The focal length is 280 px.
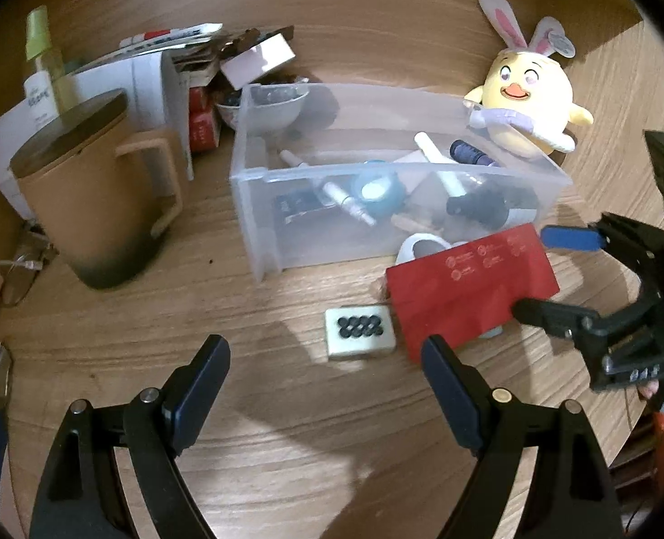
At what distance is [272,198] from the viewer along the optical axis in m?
0.122

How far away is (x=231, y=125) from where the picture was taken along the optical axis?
0.256 metres

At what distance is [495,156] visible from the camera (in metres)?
0.246

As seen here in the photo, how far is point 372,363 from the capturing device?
142mm

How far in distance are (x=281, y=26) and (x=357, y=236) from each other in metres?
0.296

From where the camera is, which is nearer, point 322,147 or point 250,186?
point 250,186

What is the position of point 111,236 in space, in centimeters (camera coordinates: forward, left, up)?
(12.7, 13.2, 1.9)

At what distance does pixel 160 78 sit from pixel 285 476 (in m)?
0.254

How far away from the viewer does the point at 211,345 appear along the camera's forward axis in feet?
0.318

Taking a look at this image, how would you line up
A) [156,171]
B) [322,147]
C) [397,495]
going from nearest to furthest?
[397,495]
[156,171]
[322,147]

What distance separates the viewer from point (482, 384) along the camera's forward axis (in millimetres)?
75

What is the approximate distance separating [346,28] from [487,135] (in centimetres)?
22.2

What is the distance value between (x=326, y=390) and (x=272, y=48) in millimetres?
300

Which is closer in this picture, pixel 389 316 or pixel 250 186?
pixel 250 186

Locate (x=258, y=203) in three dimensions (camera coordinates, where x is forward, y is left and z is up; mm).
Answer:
(121, 34, 30)

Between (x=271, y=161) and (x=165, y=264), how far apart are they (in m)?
0.144

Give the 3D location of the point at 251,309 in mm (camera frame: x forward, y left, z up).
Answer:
(157, 47, -23)

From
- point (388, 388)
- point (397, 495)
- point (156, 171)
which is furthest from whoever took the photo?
point (156, 171)

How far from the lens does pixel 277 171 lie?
114mm

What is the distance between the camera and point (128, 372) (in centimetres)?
12.1

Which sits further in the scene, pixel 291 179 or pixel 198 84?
pixel 198 84

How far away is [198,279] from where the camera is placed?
0.166 m

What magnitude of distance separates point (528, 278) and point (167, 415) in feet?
0.640
